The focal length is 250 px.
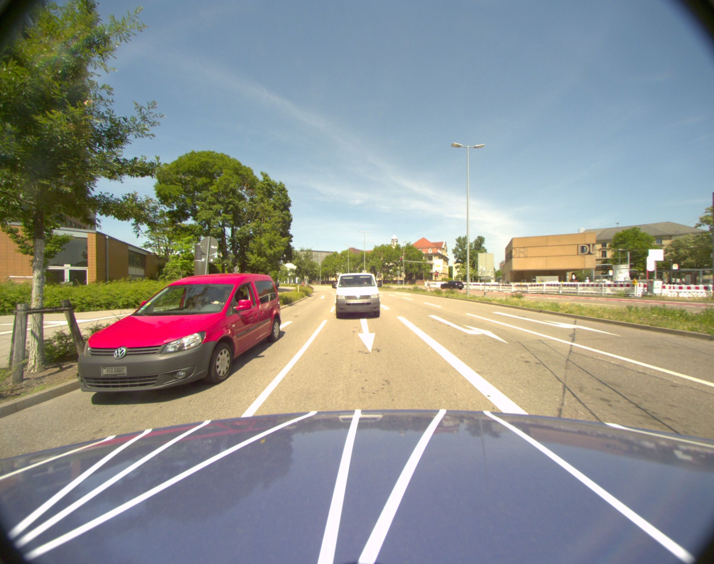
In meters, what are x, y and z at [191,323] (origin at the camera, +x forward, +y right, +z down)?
(4.14, -2.76, 0.63)

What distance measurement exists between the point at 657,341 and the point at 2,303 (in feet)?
75.8

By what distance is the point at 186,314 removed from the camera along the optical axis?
526cm

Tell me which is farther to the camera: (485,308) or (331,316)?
(485,308)

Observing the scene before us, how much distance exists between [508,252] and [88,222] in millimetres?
48861

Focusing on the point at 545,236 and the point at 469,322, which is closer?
the point at 469,322

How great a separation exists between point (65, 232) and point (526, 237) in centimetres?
4290

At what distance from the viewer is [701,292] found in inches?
678

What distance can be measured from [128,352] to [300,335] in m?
4.97

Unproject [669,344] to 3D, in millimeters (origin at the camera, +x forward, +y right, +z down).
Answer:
(5922, 7351, 1408)

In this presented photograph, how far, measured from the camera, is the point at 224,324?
4.31 m

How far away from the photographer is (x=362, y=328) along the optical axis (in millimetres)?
8900

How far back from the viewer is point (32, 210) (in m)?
3.90

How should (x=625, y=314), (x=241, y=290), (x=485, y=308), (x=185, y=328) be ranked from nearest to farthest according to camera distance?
(x=185, y=328), (x=241, y=290), (x=625, y=314), (x=485, y=308)

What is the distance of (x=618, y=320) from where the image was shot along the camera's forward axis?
8357 mm

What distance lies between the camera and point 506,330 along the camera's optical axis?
7.99m

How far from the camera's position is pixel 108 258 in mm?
19489

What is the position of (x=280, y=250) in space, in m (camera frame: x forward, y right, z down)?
(14.68, -4.58, -2.02)

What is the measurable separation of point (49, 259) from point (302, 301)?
14633 millimetres

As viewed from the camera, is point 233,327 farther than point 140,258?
No

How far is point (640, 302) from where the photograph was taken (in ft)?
53.9

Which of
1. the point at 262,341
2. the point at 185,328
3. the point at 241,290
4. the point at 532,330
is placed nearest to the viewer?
the point at 185,328

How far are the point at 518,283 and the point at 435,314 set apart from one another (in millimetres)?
32008
